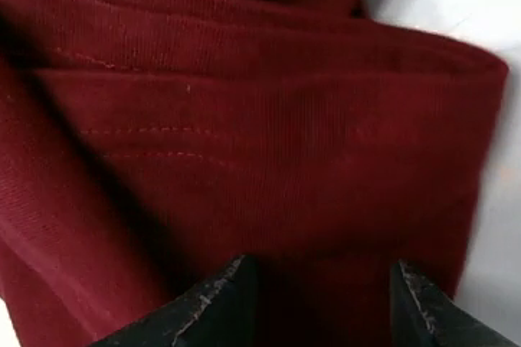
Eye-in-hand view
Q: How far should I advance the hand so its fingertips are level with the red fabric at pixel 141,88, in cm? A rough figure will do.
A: 2 cm
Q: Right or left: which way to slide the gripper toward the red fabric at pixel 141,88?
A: Left
